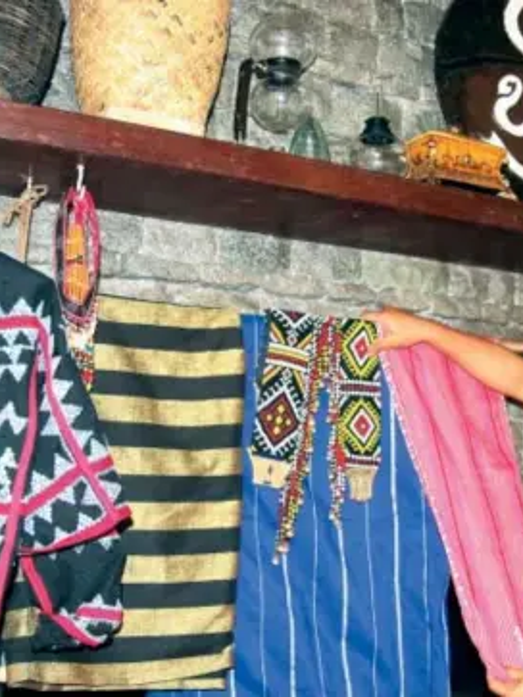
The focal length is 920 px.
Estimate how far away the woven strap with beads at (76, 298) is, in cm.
159.5
